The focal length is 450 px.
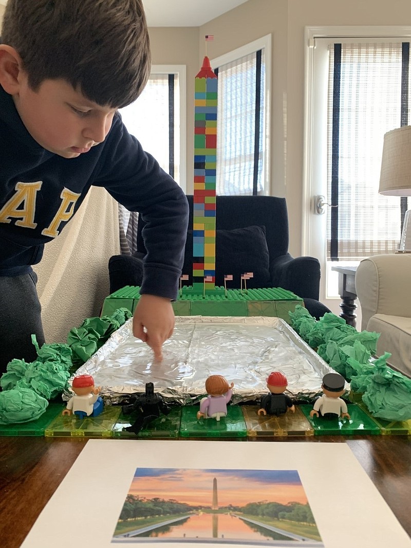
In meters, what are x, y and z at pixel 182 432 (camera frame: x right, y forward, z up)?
(-0.03, 0.53, -0.19)

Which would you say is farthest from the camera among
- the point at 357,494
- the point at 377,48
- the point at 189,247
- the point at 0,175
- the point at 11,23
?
the point at 377,48

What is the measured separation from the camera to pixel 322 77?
3.08 metres

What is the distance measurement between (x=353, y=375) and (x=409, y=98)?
3035 mm

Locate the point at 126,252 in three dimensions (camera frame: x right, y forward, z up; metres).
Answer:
(-0.40, 2.27, 0.11)

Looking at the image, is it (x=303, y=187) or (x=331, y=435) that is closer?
(x=331, y=435)

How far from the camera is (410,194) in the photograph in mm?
2332

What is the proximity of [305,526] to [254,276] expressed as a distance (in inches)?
71.4

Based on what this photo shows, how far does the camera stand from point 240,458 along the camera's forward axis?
47cm

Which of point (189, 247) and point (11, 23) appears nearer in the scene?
point (11, 23)

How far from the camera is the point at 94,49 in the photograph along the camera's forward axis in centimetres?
48

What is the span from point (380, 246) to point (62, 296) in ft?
8.31

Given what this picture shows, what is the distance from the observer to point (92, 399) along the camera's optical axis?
57 centimetres

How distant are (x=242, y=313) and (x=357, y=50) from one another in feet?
8.86

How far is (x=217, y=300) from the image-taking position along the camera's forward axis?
1.17 metres

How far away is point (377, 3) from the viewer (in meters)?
2.99

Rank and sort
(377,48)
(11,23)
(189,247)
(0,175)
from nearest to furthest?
1. (11,23)
2. (0,175)
3. (189,247)
4. (377,48)

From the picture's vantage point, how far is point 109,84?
495mm

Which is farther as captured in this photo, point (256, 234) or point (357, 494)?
point (256, 234)

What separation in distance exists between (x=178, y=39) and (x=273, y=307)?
126 inches

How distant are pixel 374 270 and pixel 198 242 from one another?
2.22 feet

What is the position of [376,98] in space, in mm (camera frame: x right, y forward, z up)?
(1196, 3113, 1225)

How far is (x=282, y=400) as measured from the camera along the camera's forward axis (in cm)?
57
